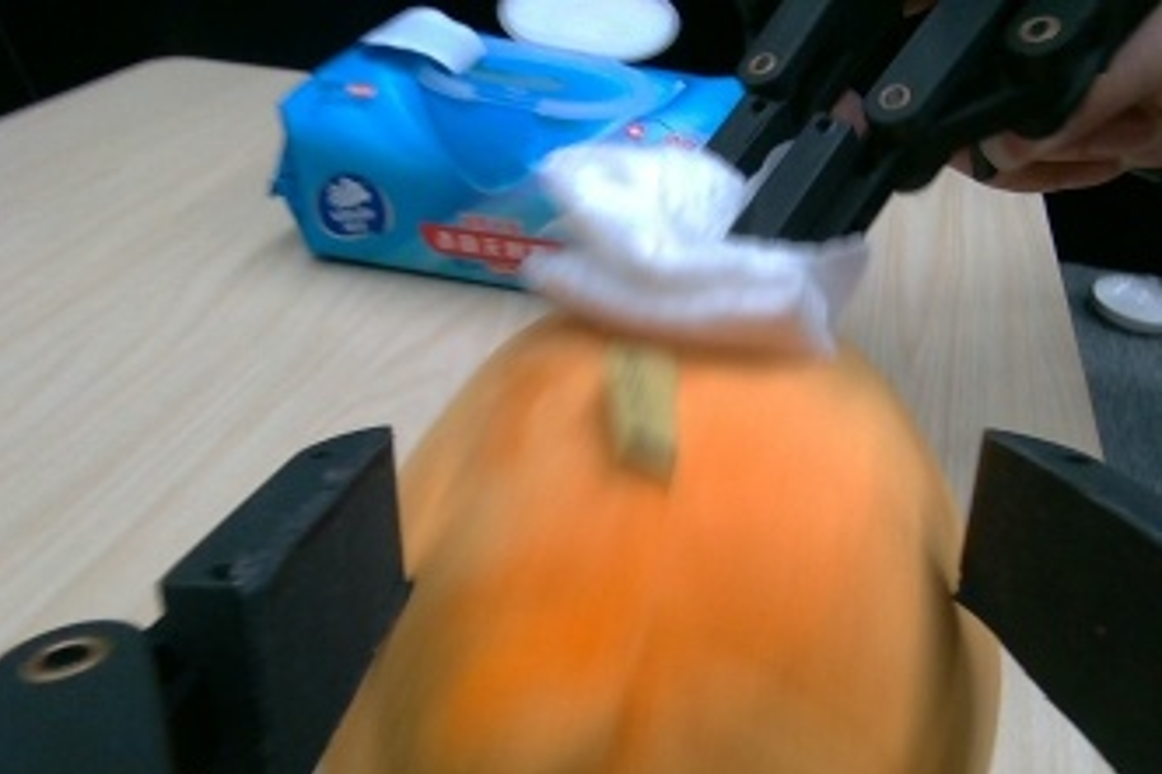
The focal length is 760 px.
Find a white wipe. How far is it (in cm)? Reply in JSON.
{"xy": [656, 271], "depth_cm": 11.1}
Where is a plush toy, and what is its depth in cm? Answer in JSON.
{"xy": [684, 660], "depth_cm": 9.6}
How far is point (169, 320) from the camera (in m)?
0.31
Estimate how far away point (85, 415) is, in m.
0.26
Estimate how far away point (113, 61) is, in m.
1.11
